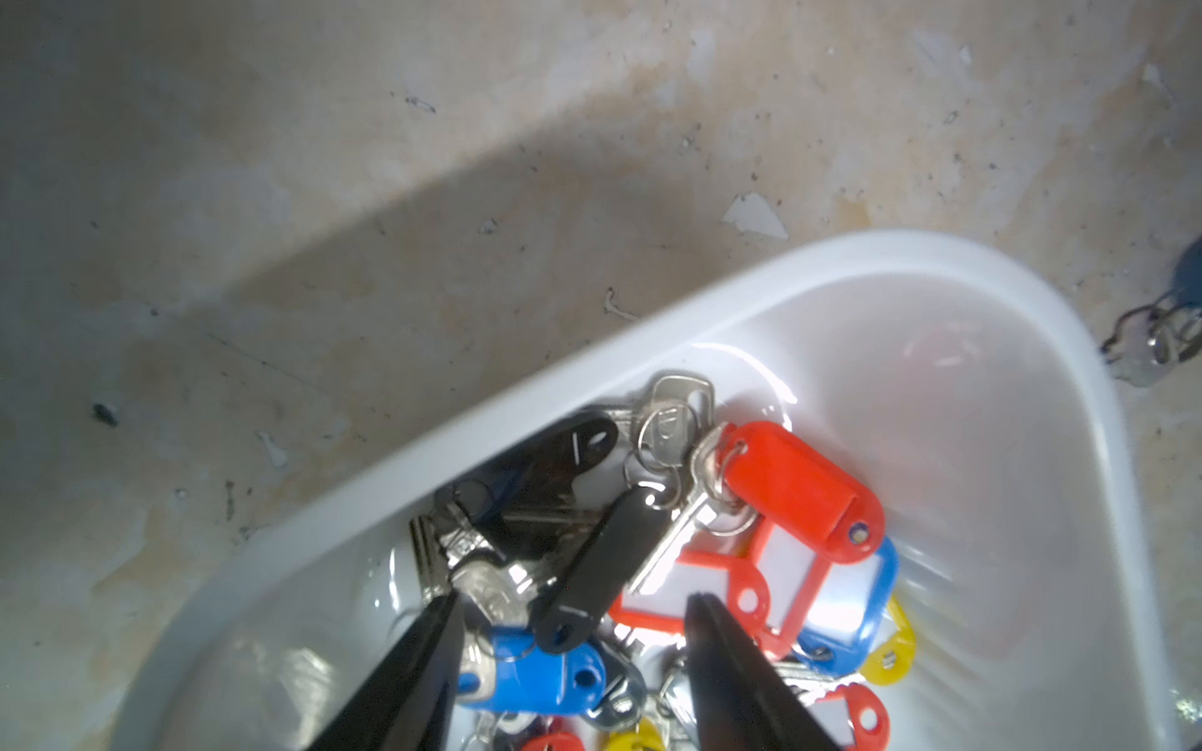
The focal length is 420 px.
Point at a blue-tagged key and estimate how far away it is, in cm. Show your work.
Location: (544, 684)
Endpoints: (495, 669), (605, 687)
Size in pixels = √((605 − 495)² + (687 − 669)²) = 111 px
Real size ≈ 3.2 cm
Depth = focal length × real size / size in pixels = 420 × 3.2 / 111 = 12.1 cm
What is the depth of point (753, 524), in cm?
12.4
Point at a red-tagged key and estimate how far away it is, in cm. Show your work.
Location: (791, 483)
Endpoints: (777, 525), (825, 457)
Size in pixels = √((825 − 777)² + (525 − 457)²) = 83 px
Real size ≈ 2.2 cm
Depth = focal length × real size / size in pixels = 420 × 2.2 / 83 = 11.1 cm
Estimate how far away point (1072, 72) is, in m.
0.130
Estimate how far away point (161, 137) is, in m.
0.097
